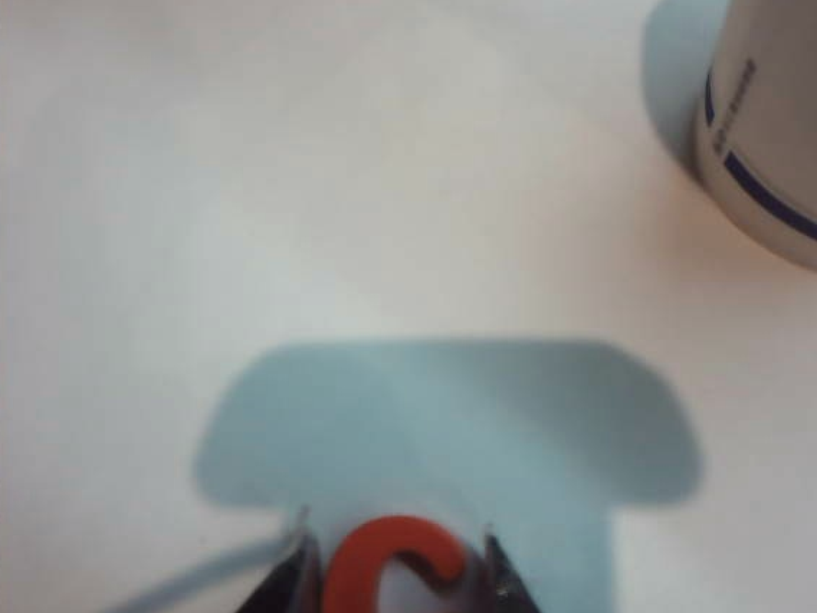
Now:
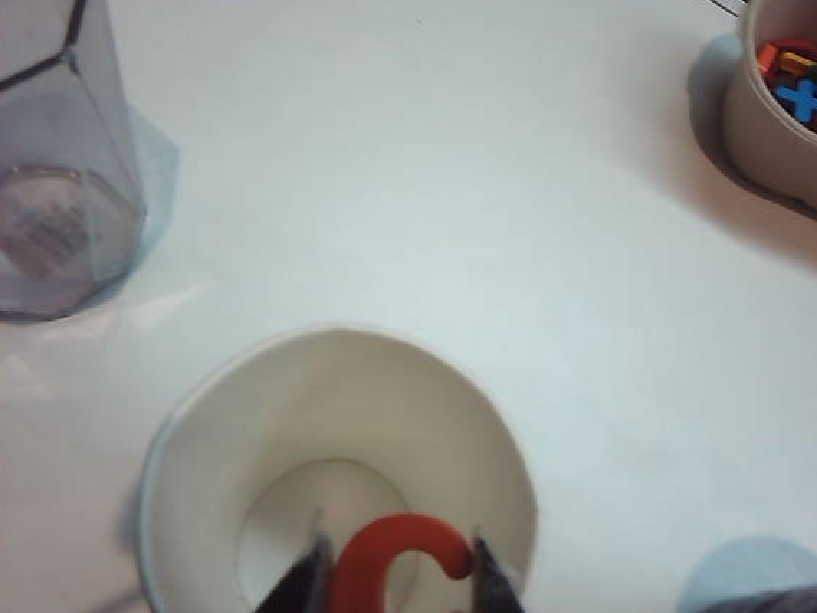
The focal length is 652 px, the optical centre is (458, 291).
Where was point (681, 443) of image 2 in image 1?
out of view
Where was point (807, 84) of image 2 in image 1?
out of view
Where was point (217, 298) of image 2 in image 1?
out of view
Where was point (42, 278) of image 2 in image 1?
out of view
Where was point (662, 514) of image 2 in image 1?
out of view
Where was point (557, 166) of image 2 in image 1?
out of view
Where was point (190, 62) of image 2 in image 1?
out of view
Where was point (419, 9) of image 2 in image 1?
out of view
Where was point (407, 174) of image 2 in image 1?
out of view
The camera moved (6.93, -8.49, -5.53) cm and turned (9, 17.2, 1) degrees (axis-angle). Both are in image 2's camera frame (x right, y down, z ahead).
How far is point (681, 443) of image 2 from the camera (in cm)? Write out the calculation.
In image 1: out of view, so can't triangulate
Depth ≈ 23.9 cm
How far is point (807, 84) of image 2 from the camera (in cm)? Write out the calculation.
In image 1: out of view, so can't triangulate
Depth ≈ 31.4 cm
